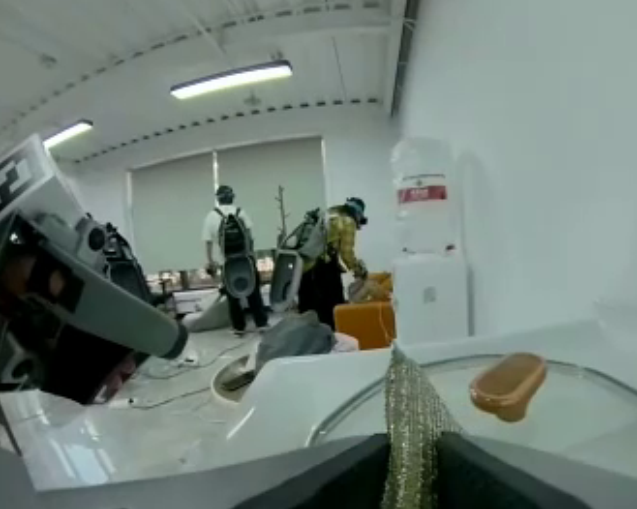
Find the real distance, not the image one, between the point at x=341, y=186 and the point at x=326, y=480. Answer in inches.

Approximately 184.5 in.

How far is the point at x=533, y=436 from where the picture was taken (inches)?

I'd estimate 6.0 in.

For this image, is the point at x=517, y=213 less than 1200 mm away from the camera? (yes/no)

Yes

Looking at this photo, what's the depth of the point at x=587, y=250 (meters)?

Its depth is about 0.375 m.

